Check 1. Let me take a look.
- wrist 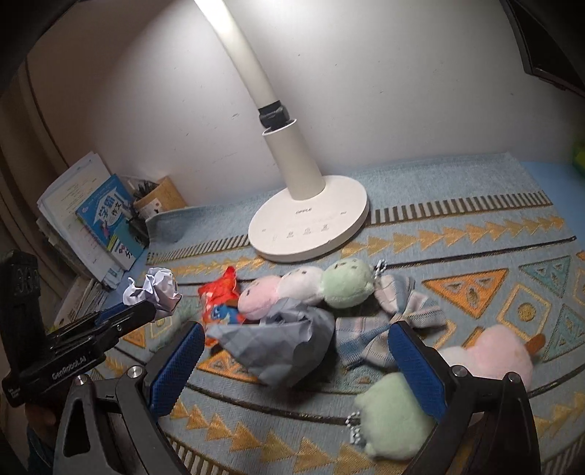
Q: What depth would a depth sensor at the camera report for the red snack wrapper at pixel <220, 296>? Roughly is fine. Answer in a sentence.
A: The red snack wrapper at pixel <220, 296> sits about 0.21 meters away.
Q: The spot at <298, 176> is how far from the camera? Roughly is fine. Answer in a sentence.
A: It's 0.26 meters away.
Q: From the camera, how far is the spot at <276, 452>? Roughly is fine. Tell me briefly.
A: Close to 0.11 meters.
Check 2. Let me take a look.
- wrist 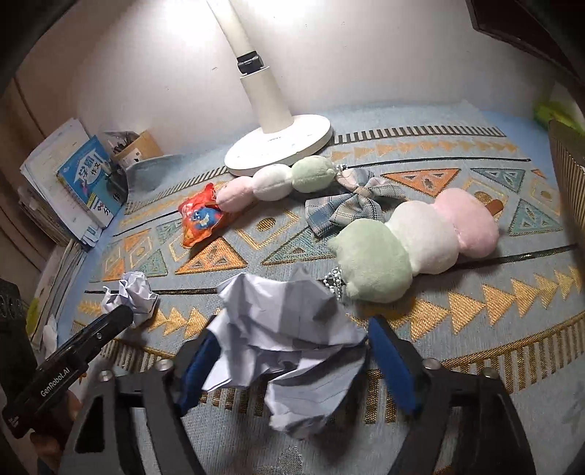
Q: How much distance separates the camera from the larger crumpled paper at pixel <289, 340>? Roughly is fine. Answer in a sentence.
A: I'd estimate 0.10 meters.
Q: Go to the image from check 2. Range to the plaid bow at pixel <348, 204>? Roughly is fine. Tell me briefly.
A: Somewhere near 0.16 meters.
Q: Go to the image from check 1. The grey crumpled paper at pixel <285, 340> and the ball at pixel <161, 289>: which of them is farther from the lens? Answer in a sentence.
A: I think the ball.
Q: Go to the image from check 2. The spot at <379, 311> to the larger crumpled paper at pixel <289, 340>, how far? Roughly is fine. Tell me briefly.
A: roughly 0.05 meters
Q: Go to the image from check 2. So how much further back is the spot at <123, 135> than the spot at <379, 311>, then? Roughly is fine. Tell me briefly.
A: About 0.18 meters further away.
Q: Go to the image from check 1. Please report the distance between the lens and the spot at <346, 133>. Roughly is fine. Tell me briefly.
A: Somewhere near 0.27 meters.
